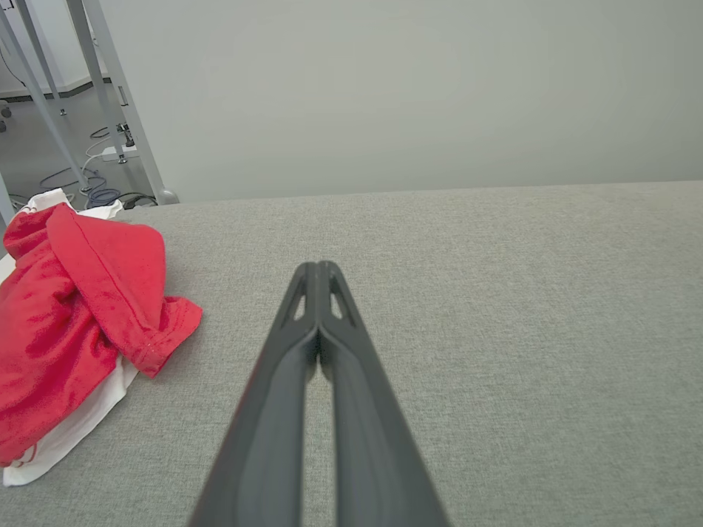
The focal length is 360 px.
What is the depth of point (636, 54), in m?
0.50
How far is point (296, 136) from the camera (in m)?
0.65
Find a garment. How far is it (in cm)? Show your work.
Position in the image: (83, 315)
Endpoints: (47, 463), (118, 223)
Apparent size = sqrt((118 - 47)^2 + (463 - 223)^2) = 250 px
Actual size: about 17.6 cm
Depth = focal length * actual size / apparent size = 360 * 17.6 / 250 = 25.3 cm
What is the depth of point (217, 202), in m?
0.49
